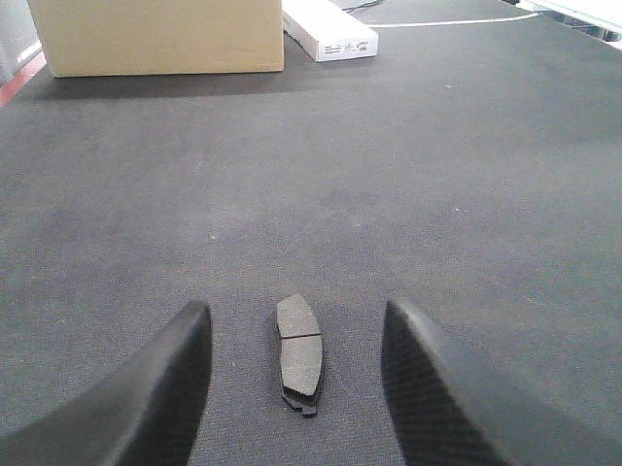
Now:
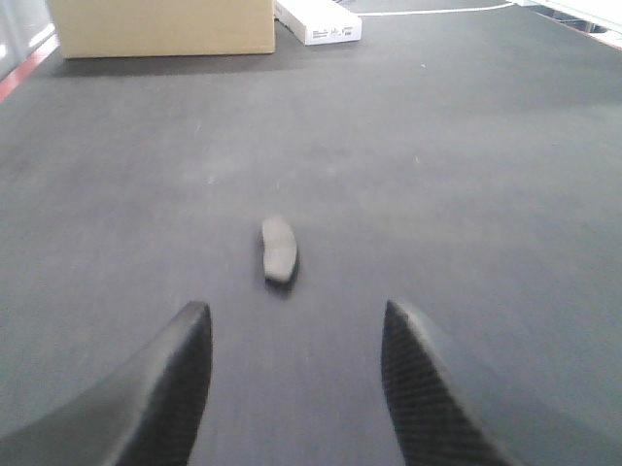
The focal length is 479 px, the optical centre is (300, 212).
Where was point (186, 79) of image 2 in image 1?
[186, 102]
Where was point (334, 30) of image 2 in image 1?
[348, 45]
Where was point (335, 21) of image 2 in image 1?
[349, 36]
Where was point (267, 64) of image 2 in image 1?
[276, 85]
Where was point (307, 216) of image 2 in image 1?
[331, 288]
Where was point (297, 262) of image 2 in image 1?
[323, 363]
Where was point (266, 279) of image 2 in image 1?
[285, 388]
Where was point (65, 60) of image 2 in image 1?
[54, 79]
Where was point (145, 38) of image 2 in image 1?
[141, 55]
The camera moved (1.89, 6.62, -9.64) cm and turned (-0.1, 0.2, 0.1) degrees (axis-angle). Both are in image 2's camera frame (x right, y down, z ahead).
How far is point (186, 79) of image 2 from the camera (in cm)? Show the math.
Same point in image 1: (186, 102)
Lens distortion: small
With the camera's turn undone = (186, 102) rotated by (0.1, -0.2, -0.1) degrees = (184, 101)
Parallax in y = 101 - 79 = 22 px
Pixels from centre = 101 - 212 = -111 px
Depth = (focal length * move down - pixels from centre * move ahead) / parallax = (479 * 6.62 - (-111) * (-9.64)) / 22 = (3170.98 - 1070.04) / 22 = 2100.94 / 22 = 95.5 cm
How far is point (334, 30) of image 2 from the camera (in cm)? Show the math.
Same point in image 1: (348, 45)
Lens distortion: small
With the camera's turn undone = (348, 45) rotated by (0.1, -0.2, -0.1) degrees = (346, 44)
Parallax in y = 44 - 30 = 14 px
Pixels from centre = 44 - 212 = -168 px
Depth = (focal length * move down - pixels from centre * move ahead) / parallax = (479 * 6.62 - (-168) * (-9.64)) / 14 = (3170.98 - 1619.52) / 14 = 1551.46 / 14 = 110.8 cm
